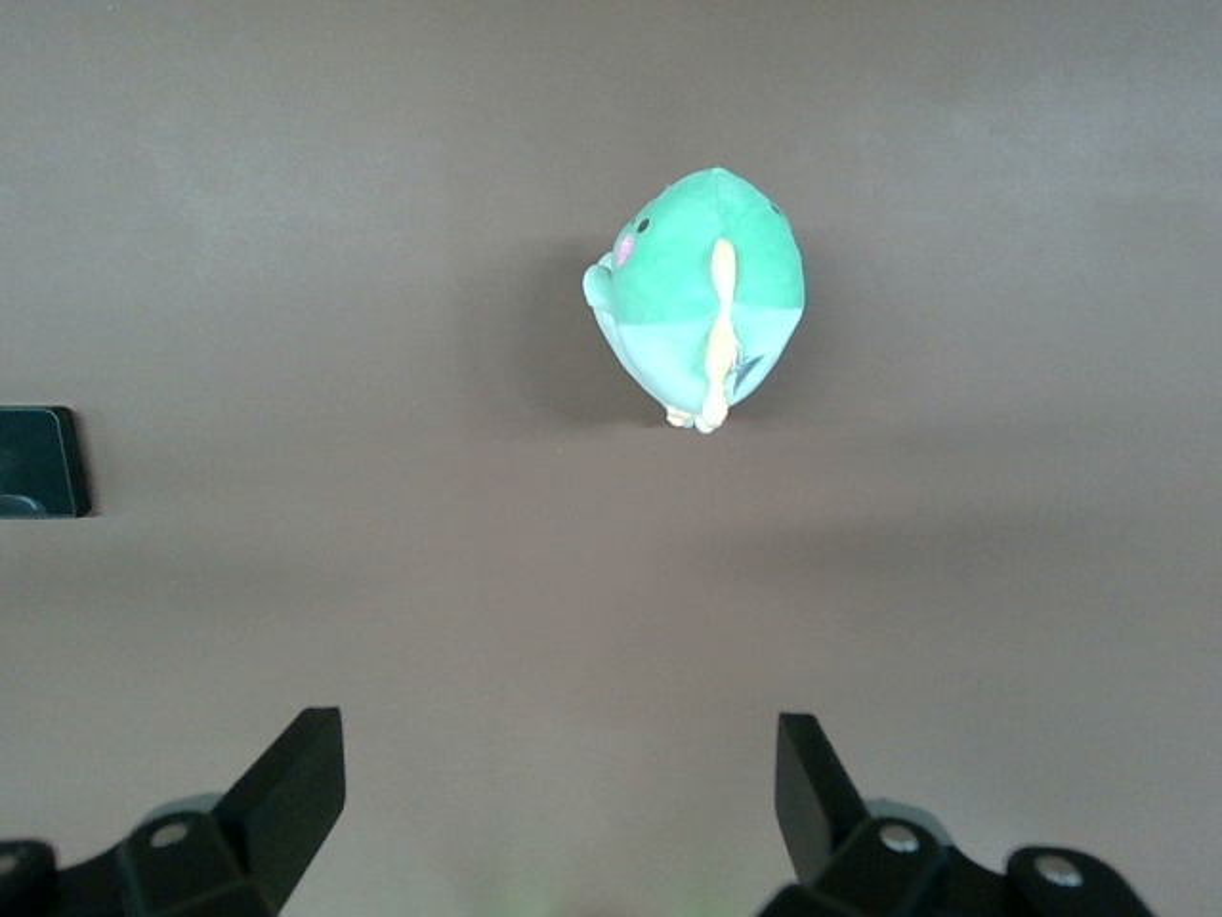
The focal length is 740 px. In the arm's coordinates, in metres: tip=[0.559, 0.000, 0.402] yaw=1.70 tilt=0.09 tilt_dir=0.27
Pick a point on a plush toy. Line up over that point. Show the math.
Plush toy: pixel (697, 291)
Going straight down, the gripper lands at: (589, 430)
Offset right in the picture ≈ 0.057 m
Offset up in the picture ≈ 0.099 m
Picture right, in the arm's axes = (cos(yaw), sin(yaw)) = (cos(1.70), sin(1.70)) = (-0.129, 0.992)
Picture up, in the arm's axes = (-sin(yaw), cos(yaw)) = (-0.992, -0.129)
Move = offset right × picture right + offset up × picture up = 0.057 × (-0.129, 0.992) + 0.099 × (-0.992, -0.129) = (-0.106, 0.044) m
Target = tip + move = (0.559, 0.000) + (-0.106, 0.044) = (0.453, 0.044) m
Distance to move = √((-0.106)² + 0.044²) = 0.115 m
Lined up to begin with (within 0.02 m)? 0.115 ≥ 0.02, so no
